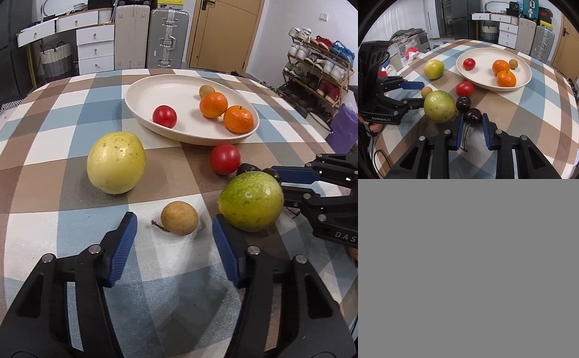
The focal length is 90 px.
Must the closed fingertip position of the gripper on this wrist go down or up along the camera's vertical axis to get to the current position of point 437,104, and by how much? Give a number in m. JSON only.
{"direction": "up", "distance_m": 0.024}

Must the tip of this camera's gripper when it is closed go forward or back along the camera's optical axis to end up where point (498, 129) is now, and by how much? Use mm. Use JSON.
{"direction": "back", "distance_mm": 51}

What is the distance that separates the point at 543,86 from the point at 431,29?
388.6 cm

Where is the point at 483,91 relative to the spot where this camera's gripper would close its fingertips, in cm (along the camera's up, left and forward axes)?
(4.5, -2.3, 5.7)

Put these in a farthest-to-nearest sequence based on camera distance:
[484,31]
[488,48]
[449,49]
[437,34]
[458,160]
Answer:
[437,34]
[484,31]
[449,49]
[488,48]
[458,160]

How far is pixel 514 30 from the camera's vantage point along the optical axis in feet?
3.588

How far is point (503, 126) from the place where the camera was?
0.135 m

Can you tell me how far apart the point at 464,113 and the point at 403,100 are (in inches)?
3.80

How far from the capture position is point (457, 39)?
6.699 feet

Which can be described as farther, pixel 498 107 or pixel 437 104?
pixel 498 107

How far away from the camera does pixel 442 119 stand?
0.110 meters

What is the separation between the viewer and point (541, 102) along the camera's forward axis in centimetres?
16.0

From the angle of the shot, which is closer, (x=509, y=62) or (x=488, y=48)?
(x=509, y=62)

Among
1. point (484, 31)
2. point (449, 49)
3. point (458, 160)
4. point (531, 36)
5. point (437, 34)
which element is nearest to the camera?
point (458, 160)

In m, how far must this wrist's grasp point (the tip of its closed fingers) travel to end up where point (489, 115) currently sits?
0.036

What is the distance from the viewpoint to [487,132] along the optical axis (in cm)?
7.9

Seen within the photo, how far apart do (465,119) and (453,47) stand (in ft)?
1.279

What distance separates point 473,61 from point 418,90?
0.168 m

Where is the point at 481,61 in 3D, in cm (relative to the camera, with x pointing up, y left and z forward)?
(11.4, -3.0, 26.3)

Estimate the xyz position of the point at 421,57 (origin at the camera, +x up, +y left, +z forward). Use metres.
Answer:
(0.183, 0.246, 0.330)

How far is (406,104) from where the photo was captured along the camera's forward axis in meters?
0.084

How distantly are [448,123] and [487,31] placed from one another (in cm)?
201.1

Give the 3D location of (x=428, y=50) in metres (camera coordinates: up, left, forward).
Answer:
(1.041, 1.024, 1.559)

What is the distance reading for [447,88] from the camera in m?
0.191

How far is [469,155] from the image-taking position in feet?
0.350

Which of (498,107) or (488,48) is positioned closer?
(498,107)

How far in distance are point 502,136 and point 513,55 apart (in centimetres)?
28.6
